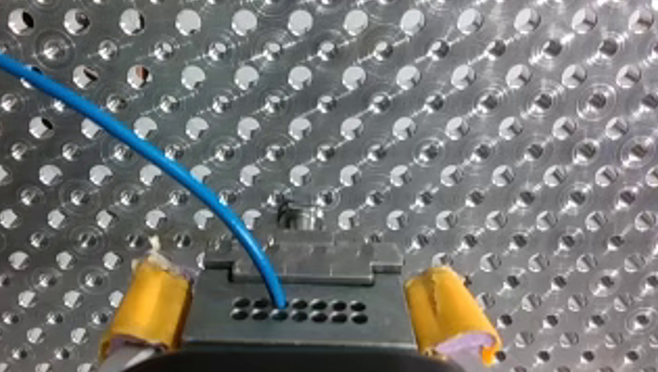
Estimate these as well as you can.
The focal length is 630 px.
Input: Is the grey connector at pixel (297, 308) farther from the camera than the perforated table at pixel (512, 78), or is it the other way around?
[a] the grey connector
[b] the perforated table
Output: b
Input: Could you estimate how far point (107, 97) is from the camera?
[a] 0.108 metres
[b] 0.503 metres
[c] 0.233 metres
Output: c
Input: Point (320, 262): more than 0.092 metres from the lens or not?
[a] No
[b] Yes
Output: b
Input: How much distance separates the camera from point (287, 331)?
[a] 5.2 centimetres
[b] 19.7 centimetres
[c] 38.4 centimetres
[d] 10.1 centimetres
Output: d
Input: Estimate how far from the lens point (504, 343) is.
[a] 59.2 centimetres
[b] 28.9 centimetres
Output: b
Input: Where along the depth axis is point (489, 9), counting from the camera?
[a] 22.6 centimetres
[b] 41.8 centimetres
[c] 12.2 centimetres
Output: a
